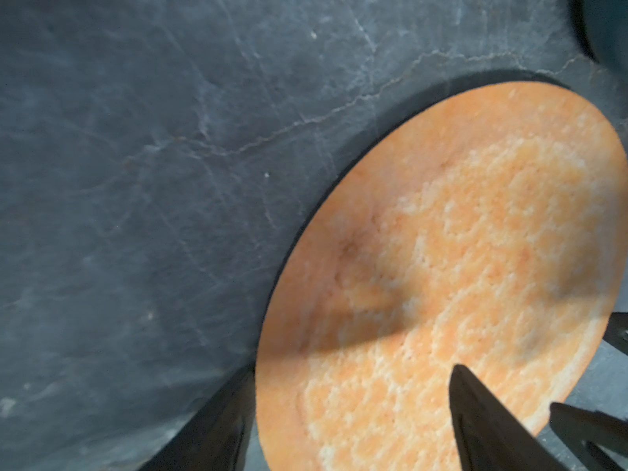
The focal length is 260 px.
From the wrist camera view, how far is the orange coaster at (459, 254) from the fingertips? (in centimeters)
6.4 centimeters.
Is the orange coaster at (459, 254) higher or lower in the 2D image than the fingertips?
Higher.
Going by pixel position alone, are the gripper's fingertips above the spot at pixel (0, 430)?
Yes.
